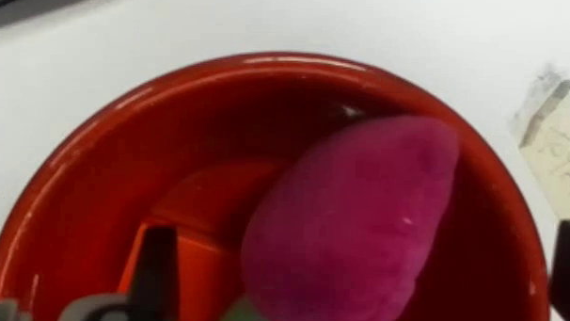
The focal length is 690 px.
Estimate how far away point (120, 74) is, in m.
0.227
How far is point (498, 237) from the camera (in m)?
0.195
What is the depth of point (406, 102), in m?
0.182
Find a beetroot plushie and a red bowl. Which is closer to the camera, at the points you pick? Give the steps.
Beetroot plushie: pixel (343, 224), depth ≈ 17.7 cm
Red bowl: pixel (230, 116), depth ≈ 20.4 cm
Depths: 17.7 < 20.4
Closer: beetroot plushie
